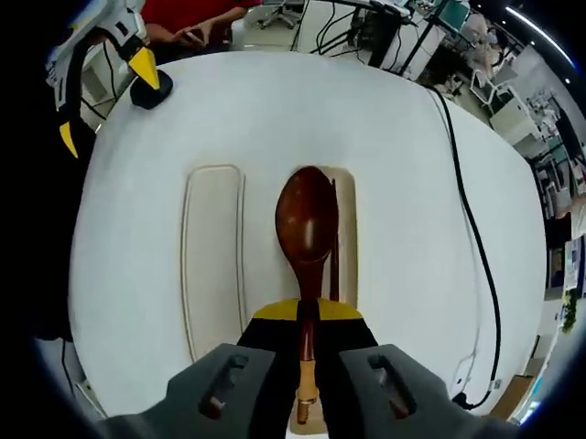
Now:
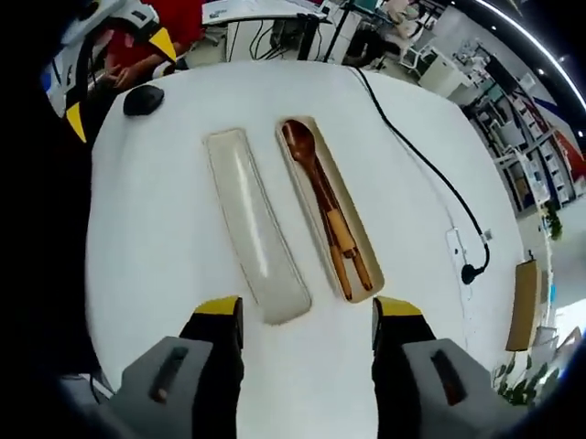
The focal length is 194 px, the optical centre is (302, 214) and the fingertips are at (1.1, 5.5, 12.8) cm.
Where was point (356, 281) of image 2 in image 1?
[317, 409]
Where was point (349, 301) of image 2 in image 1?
[299, 428]
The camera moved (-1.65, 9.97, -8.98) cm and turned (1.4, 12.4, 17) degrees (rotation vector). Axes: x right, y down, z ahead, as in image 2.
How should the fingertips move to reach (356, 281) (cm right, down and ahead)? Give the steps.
Match in image 1: (317, 409)
Lens distortion: too large to triangulate
Estimated depth ≈ 19.2 cm
Right of the camera ≈ 5.7 cm
Down from the camera ≈ 7.1 cm
From the fingertips = (right, down, depth) - fingertips = (5.7, 7.1, 19.2) - (1.1, 5.5, 12.8) = (4.6, 1.6, 6.4) cm
Is that point where the fingertips would close? no
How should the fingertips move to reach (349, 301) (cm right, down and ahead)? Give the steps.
Match in image 1: (299, 428)
Lens distortion: too large to triangulate
Estimated depth ≈ 18.0 cm
Right of the camera ≈ 4.7 cm
Down from the camera ≈ 8.9 cm
From the fingertips = (right, down, depth) - fingertips = (4.7, 8.9, 18.0) - (1.1, 5.5, 12.8) = (3.6, 3.4, 5.2) cm
Is that point where the fingertips would close? no
